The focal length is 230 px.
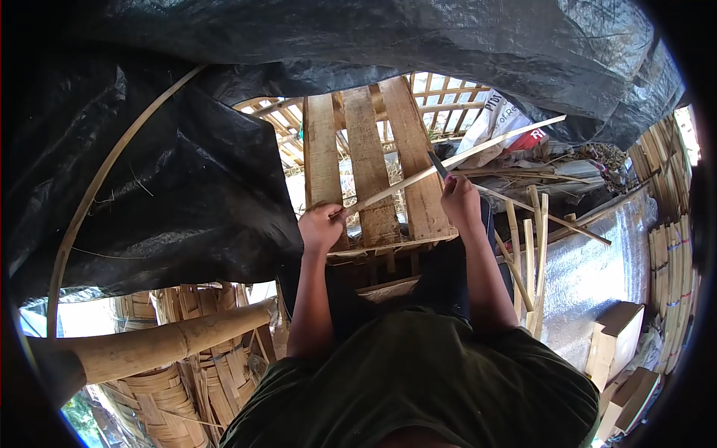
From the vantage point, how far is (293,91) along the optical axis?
62.1 cm

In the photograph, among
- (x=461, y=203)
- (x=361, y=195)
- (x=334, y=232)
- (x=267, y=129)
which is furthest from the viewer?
(x=267, y=129)

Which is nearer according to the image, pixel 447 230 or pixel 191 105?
pixel 447 230

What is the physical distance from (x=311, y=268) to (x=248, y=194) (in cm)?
58.8

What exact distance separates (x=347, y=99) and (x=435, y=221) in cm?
43.4

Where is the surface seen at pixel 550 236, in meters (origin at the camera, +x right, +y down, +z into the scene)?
(0.659, 0.064, 0.570)

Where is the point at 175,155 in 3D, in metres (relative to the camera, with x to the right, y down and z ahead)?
(-0.674, -0.235, 0.635)

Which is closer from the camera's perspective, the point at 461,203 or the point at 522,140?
the point at 461,203

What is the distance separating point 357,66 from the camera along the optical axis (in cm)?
55.0

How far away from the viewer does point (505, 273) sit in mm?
584

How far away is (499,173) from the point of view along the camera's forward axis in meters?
1.098

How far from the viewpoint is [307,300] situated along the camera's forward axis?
1.393 ft

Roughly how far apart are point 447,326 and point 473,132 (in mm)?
955

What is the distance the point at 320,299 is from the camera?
1.418 feet

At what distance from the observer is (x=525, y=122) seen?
70.3 cm

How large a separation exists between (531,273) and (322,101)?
2.764 ft

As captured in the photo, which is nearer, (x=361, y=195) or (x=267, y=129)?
(x=361, y=195)

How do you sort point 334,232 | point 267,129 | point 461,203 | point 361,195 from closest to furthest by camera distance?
1. point 461,203
2. point 334,232
3. point 361,195
4. point 267,129

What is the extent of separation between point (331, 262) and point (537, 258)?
717 millimetres

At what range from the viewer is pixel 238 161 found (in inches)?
32.74

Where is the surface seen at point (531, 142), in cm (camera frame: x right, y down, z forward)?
(81.3, -34.9, 79.0)

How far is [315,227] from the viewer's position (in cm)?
45.5

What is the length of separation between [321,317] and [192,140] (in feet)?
2.704
